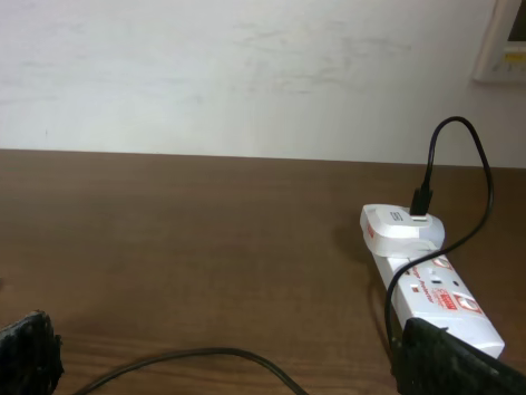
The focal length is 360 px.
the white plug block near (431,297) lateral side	right
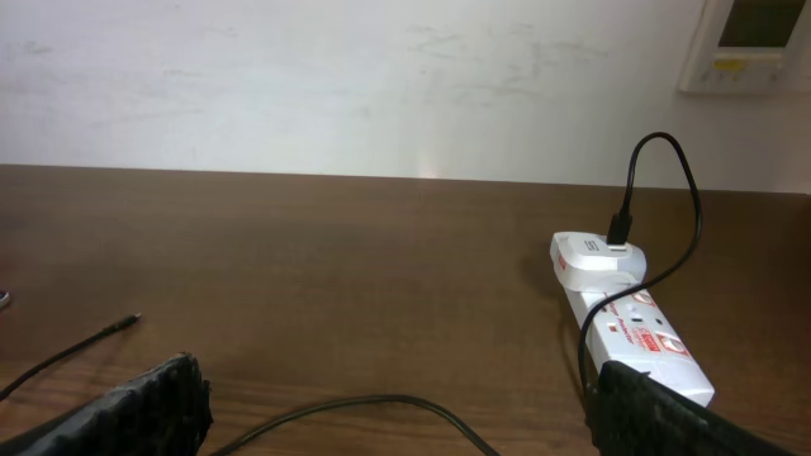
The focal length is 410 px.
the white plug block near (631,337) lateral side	right
